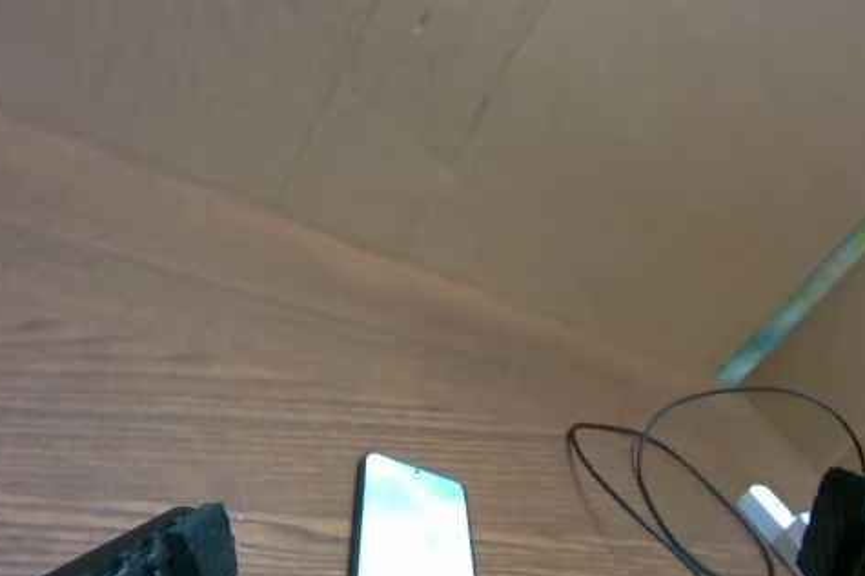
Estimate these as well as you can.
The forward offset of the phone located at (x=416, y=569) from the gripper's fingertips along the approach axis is 16 cm.
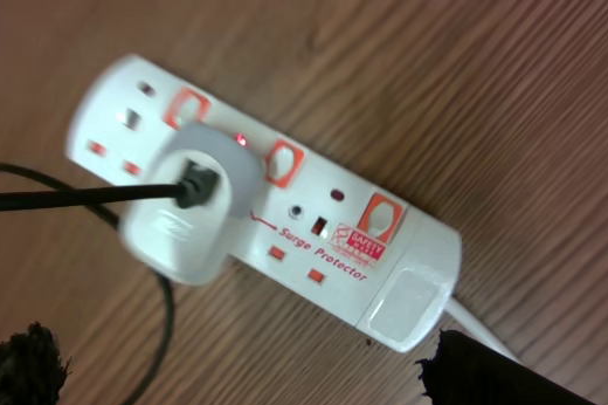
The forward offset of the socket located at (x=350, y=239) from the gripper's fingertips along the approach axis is 9 cm.
